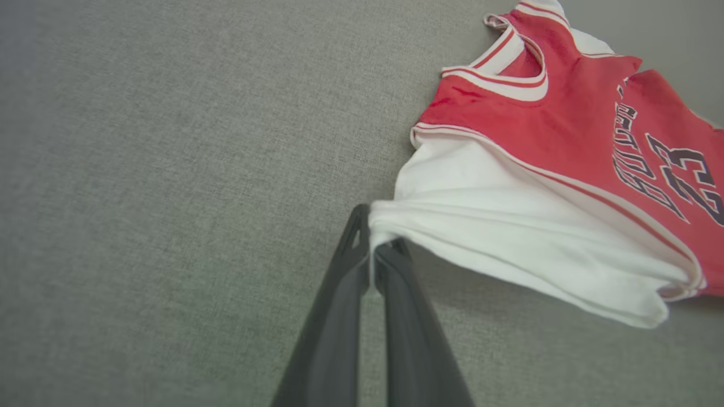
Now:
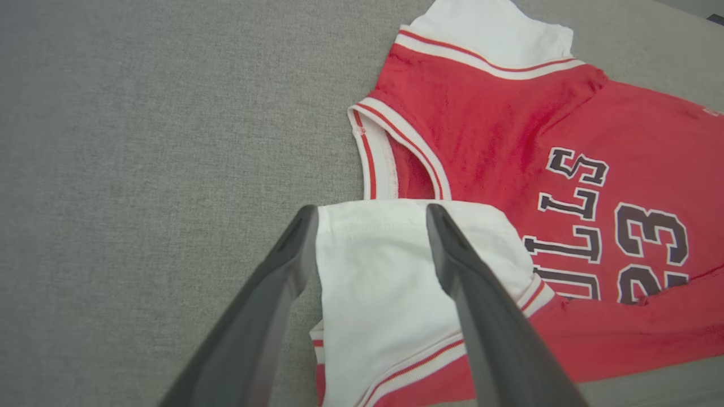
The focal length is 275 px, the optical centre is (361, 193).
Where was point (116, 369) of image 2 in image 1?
[113, 316]
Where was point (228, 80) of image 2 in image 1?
[320, 56]
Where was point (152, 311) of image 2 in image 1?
[182, 255]
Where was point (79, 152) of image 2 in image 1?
[158, 77]
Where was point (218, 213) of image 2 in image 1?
[285, 169]
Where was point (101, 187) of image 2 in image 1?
[169, 113]
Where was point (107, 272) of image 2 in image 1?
[146, 198]
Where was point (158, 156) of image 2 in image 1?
[237, 101]
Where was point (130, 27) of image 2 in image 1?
out of view
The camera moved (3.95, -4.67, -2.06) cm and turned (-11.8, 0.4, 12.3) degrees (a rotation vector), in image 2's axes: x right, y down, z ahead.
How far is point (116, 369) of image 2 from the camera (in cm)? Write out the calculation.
Match in image 1: (113, 316)
Lens distortion: too large to triangulate
Estimated depth ~ 14.1 cm
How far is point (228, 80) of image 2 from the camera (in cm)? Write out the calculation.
Match in image 1: (320, 56)
Lens distortion: small
With the camera's turn undone = (320, 56) rotated by (11.8, -0.4, -12.3) degrees = (274, -9)
Shift in y = -9 - 80 = -89 px
Pixels from centre = -9 - 193 = -202 px
Depth = (focal length * move down - pixels from centre * move ahead) / shift = (275 * (-4.67) - (-202) * (-2.06)) / (-89) = (-1284.25 - 416.12) / (-89) = -1700.37 / (-89) = 19.1 cm
